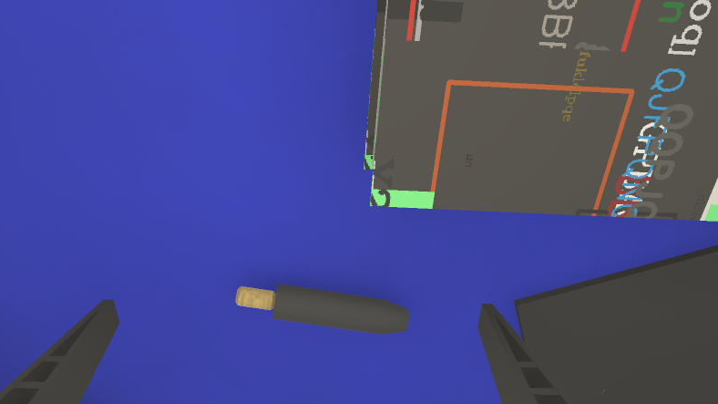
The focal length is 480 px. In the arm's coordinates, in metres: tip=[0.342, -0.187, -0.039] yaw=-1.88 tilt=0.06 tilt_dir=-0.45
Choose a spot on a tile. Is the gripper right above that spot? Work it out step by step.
Tile: pixel (635, 346)
Where the gripper would land: (299, 294)
Error right in the image ≈ 0.104 m
Error up in the image ≈ -0.016 m
Image right, in the arm's axes = (cos(yaw), sin(yaw)) = (cos(-1.88), sin(-1.88)) = (-0.304, -0.953)
Image up, in the arm's axes = (-sin(yaw), cos(yaw)) = (0.953, -0.304)
Move = error right * image right + error up * image up = 0.104 * (-0.304, -0.953) + (-0.016) * (0.953, -0.304) = (-0.047, -0.094) m
Target = tip + move = (0.342, -0.187) + (-0.047, -0.094) = (0.295, -0.281) m
Distance to move = sqrt((-0.047)^2 + (-0.094)^2) = 0.105 m
Lined up (within 0.02 m)? 0.105 >= 0.02, so no
